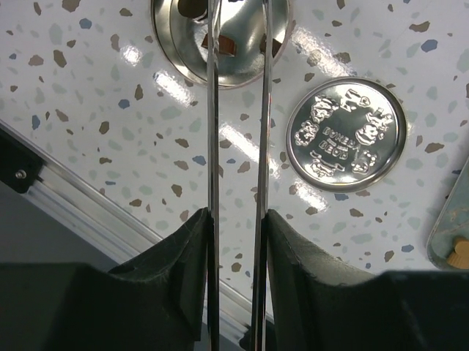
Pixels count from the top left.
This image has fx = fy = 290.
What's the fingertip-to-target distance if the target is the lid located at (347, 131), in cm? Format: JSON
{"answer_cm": 24.5}

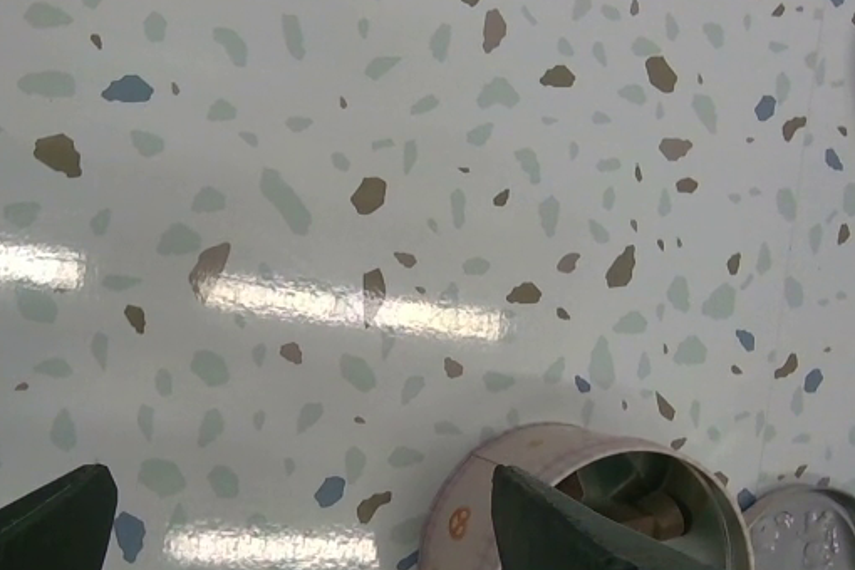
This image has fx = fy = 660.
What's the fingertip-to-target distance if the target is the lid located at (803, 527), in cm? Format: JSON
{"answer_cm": 37.1}

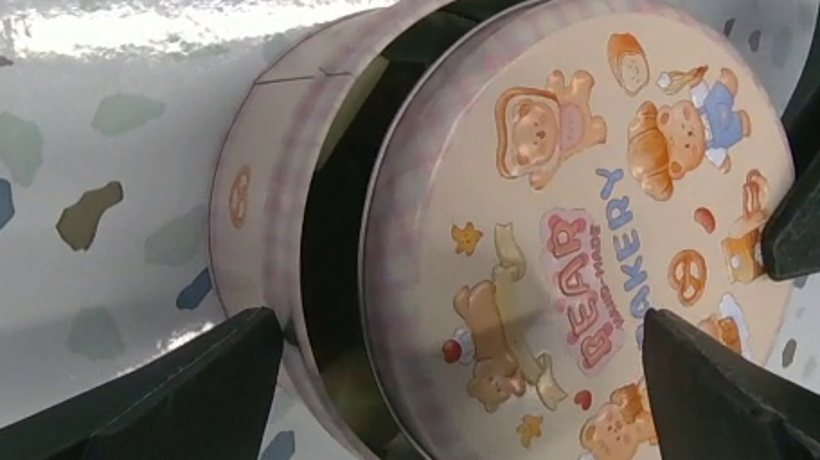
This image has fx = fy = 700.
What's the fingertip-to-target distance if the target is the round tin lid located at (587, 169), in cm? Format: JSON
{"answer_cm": 4.6}

